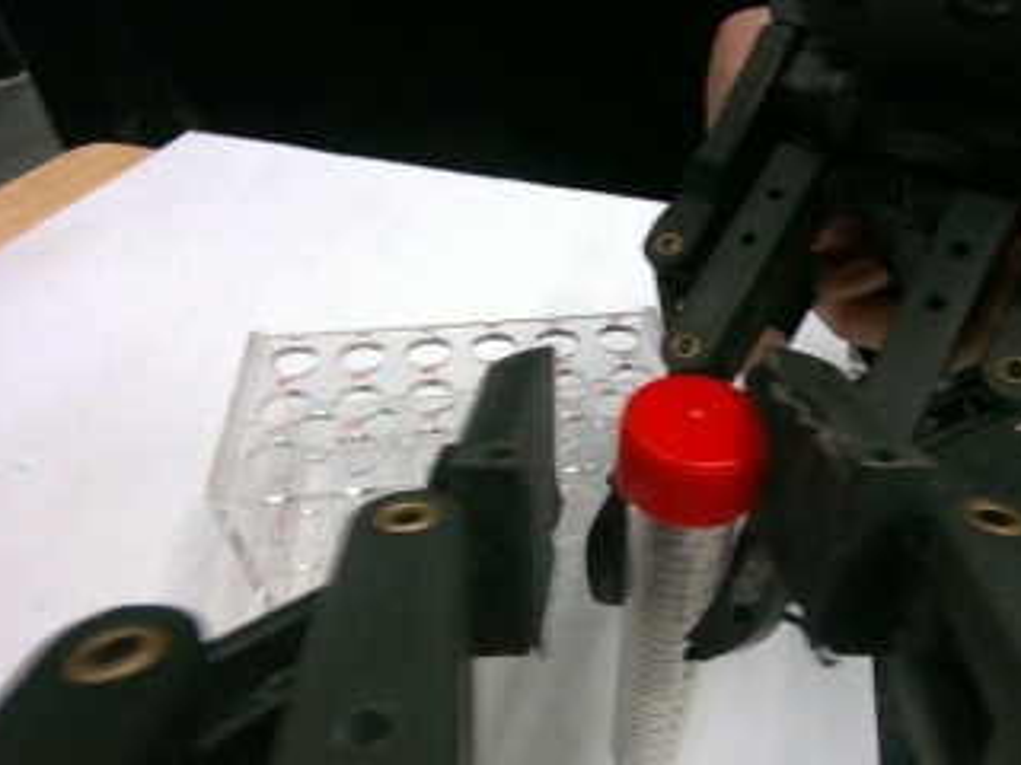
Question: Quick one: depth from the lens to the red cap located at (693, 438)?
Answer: 9.3 centimeters

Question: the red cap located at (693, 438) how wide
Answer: 1.9 centimeters

